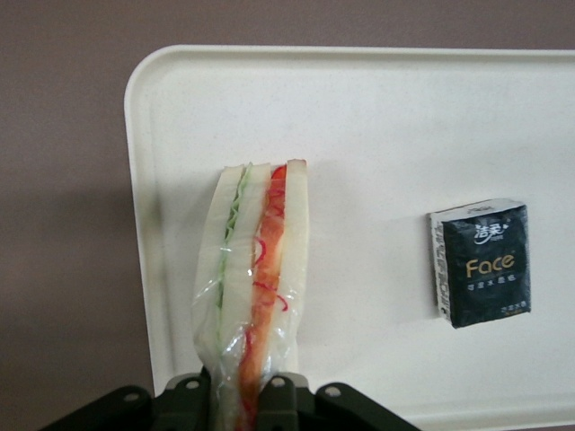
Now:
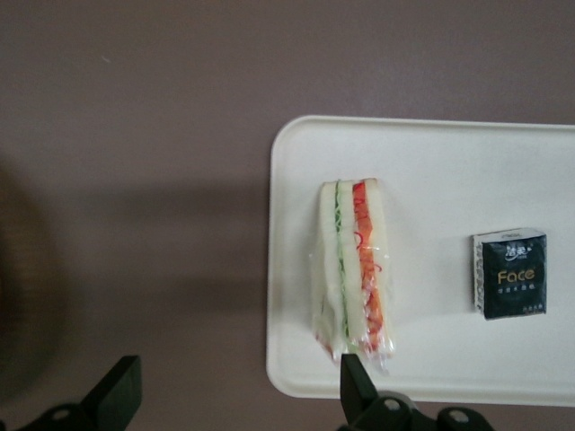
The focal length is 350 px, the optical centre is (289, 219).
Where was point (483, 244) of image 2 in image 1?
[444, 224]
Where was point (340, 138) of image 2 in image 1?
[231, 83]
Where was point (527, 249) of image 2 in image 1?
[503, 226]
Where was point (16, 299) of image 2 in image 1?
out of view
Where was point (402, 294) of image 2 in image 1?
[340, 302]
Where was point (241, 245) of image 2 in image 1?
[101, 250]
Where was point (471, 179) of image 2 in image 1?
[421, 134]
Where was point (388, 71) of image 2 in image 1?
out of view
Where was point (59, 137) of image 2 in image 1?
out of view
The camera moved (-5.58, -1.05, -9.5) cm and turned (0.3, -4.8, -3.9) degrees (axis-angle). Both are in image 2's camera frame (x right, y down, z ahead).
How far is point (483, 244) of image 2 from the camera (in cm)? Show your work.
Match in image 1: (444, 224)
Lens distortion: small
Corrected for the turn = (444, 224) rotated by (-0.3, 4.8, 3.9) degrees = (480, 238)
Shift in y = 238 − 244 = -6 px, too small to triangulate
Estimated depth ≈ 29.8 cm
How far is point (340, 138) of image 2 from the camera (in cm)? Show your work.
Match in image 1: (231, 83)
Lens distortion: small
Corrected for the turn = (231, 83) rotated by (-0.3, 4.8, 3.9) degrees = (270, 84)
Shift in x = 270 − 340 = -70 px
Pixels from centre = 270 − 289 = -19 px
Depth = (focal length × move right − pixels from centre × move ahead) ÷ shift = (350 × (-5.58) − (-19) × (-9.5)) ÷ (-70) = (-1953 − 180.5) ÷ (-70) = -2133.5 ÷ (-70) = 30.5 cm
